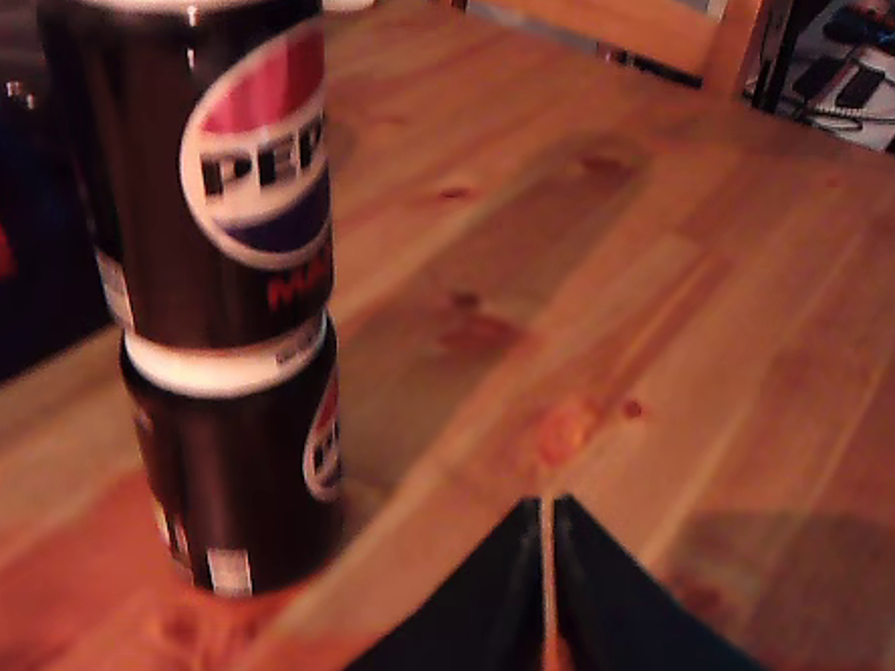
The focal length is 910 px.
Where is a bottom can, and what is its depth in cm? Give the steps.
Location: (234, 432)
Endpoints: (148, 469), (337, 449)
Apparent size = √((337 − 148)² + (469 − 449)²) = 190 px
True size ≈ 5.9 cm
Distance = focal length × true size / apparent size = 910 × 5.9 / 190 = 28.3 cm
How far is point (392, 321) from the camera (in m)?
0.46
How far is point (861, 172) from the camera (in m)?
0.63
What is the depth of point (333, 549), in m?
0.35
